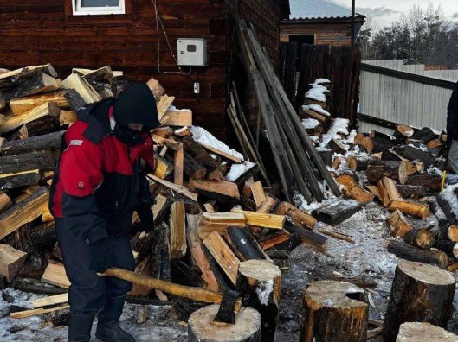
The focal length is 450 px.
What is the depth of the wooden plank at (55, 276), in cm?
437.1
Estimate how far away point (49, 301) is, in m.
4.059
